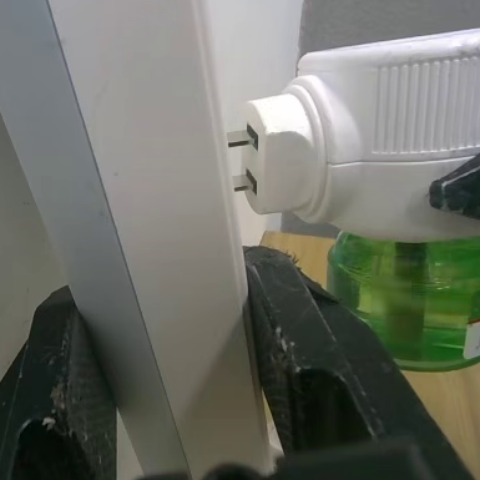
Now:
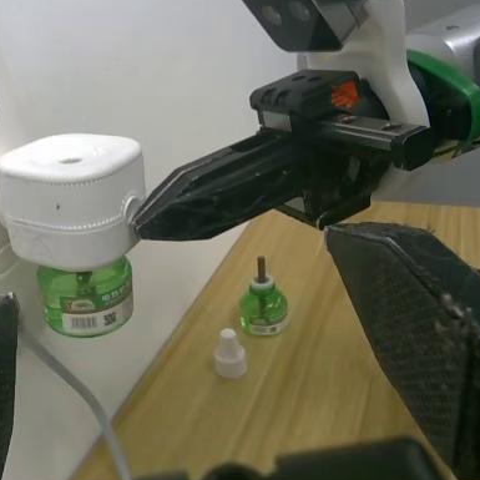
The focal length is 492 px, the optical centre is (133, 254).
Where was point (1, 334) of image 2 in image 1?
on the gripper
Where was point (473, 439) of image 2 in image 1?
on the gripper
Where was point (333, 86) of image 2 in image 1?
out of view
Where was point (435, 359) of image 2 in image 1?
on the gripper
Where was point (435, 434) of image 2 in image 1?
on the gripper
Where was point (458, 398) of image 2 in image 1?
on the gripper
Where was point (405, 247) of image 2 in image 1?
on the gripper
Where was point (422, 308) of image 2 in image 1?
on the gripper
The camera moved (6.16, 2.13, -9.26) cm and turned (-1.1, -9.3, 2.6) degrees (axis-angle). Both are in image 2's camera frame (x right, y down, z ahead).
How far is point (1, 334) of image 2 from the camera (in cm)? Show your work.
In image 1: it moves with the camera, so can't triangulate
Depth: about 9.6 cm
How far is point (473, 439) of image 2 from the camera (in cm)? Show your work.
In image 1: it moves with the camera, so can't triangulate
Depth: about 6.7 cm
